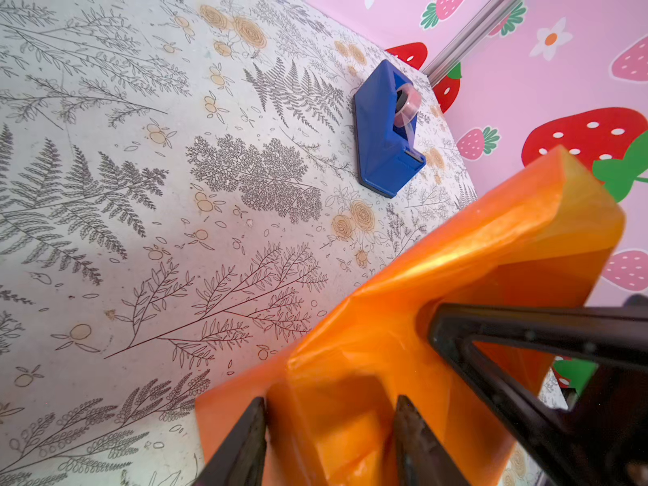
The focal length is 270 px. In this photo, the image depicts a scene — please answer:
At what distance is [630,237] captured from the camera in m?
0.451

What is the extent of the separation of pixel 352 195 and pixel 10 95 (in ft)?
0.913

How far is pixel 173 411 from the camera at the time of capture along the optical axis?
163mm

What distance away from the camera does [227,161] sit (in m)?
0.249

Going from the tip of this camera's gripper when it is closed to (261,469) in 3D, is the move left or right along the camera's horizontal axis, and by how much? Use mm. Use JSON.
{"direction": "left", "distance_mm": 21}

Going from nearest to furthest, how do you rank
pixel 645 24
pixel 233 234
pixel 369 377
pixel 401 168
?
pixel 369 377
pixel 233 234
pixel 401 168
pixel 645 24

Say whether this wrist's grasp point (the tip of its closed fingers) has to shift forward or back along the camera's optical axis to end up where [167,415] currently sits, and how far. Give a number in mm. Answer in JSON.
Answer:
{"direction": "forward", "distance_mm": 68}

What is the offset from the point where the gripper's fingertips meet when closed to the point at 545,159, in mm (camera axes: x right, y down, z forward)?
(75, -82, 2)

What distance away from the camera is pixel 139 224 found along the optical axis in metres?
0.190

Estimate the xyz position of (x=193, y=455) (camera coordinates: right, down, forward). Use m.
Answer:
(-0.078, 0.119, 0.160)

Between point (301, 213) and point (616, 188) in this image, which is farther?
point (616, 188)

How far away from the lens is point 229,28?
0.314m

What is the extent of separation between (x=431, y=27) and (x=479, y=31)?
114 millimetres

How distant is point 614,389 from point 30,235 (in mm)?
277

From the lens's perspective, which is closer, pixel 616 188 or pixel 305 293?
pixel 305 293

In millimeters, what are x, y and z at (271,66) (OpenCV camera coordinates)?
(-61, -194, 332)

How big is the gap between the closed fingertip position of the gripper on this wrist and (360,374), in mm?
16

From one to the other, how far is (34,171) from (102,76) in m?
0.089

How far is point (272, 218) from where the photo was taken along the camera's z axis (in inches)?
10.01

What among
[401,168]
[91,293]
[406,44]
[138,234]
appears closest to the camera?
[91,293]

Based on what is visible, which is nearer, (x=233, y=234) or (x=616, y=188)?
(x=233, y=234)

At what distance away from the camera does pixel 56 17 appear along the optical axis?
21.1 centimetres

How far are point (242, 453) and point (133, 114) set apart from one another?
0.786 ft

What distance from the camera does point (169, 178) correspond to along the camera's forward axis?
21.4 cm

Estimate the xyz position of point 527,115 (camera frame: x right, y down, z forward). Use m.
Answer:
(0.421, -0.244, 0.559)

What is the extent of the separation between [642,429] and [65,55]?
35.4 cm

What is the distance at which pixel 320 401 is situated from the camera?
82 mm
